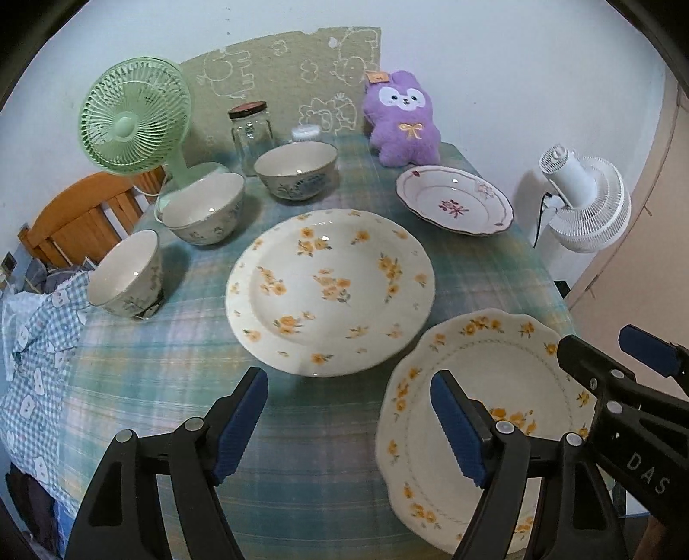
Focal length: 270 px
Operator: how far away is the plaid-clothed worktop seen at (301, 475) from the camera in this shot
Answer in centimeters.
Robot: about 16.9 cm
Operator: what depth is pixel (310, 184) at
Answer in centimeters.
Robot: about 34.3 cm
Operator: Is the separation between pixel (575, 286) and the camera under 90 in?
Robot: yes
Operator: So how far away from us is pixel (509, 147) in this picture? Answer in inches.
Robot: about 21.7 in
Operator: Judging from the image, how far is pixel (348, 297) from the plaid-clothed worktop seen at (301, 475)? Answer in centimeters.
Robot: about 17.4 cm
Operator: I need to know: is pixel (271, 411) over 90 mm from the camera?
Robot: yes
